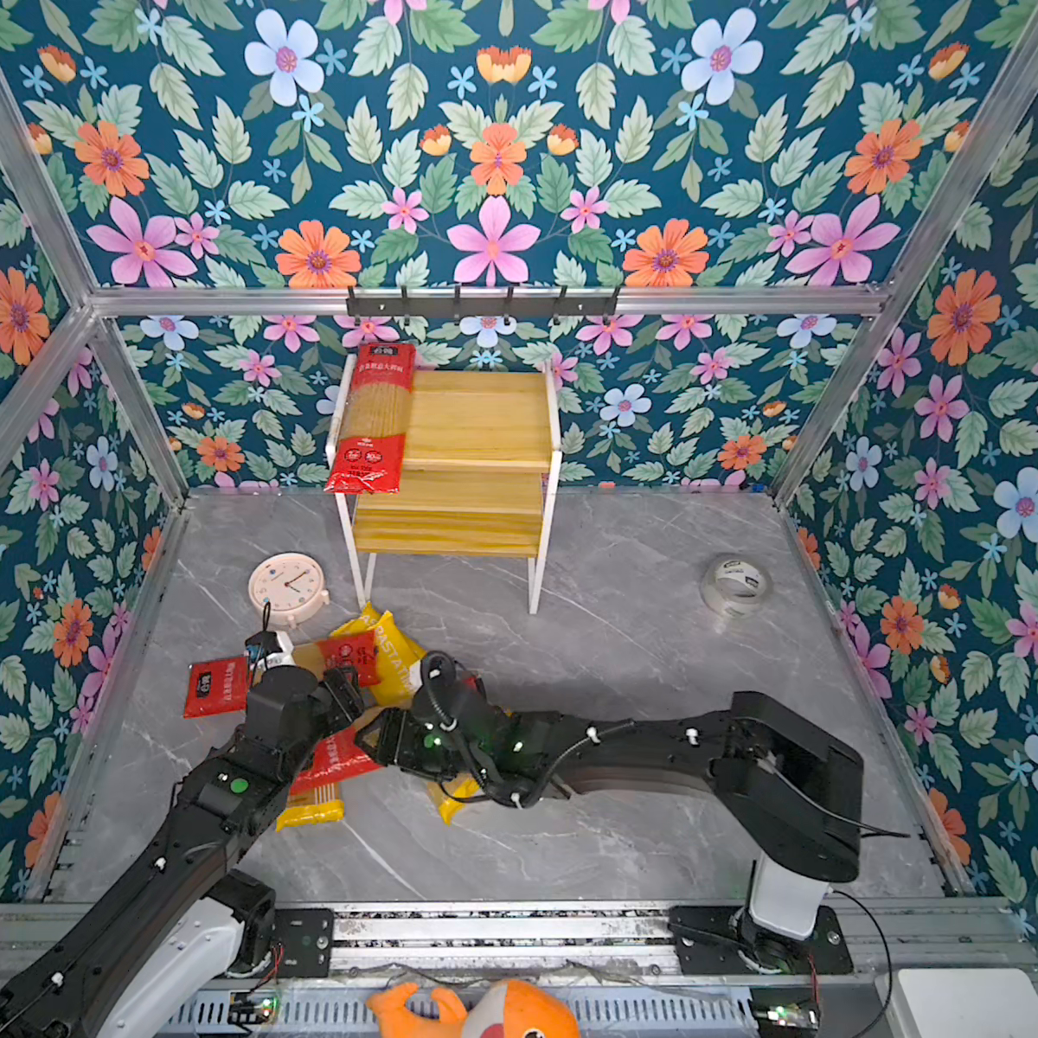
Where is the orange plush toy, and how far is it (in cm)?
(508, 1008), 64.3 cm
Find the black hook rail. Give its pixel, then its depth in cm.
(405, 306), 93.6 cm
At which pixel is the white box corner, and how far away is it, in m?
(911, 1011), 0.671 m
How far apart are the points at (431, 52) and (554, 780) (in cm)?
80.3
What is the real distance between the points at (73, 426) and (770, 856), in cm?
103.5
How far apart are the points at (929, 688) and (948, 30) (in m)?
0.818
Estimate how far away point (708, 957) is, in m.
0.743
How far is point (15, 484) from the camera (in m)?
0.832
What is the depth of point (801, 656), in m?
1.006
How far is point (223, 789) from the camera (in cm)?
58.4
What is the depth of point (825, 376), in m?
1.069
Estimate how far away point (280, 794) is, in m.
0.616
